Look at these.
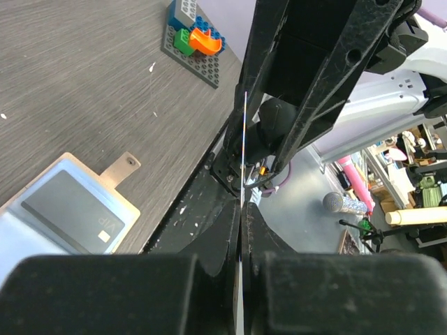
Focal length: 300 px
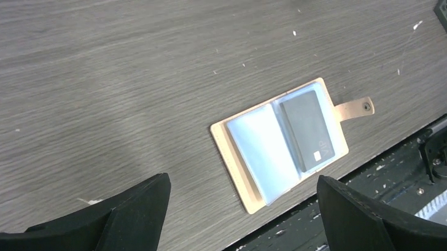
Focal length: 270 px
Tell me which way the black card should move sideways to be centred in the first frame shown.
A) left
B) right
B)
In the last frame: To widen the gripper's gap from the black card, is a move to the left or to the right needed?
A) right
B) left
B)
